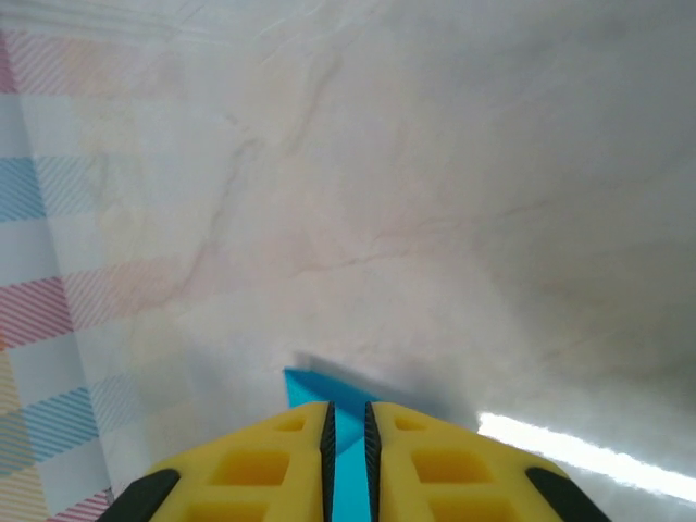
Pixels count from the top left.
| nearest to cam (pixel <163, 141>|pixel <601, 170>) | pixel <601, 170> |
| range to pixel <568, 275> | 97mm |
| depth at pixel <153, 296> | 310mm |
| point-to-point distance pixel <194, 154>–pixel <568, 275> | 186mm |
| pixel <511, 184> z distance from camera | 102mm |
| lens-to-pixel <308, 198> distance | 159mm |
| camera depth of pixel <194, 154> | 218mm |
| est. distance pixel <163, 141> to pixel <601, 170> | 223mm |
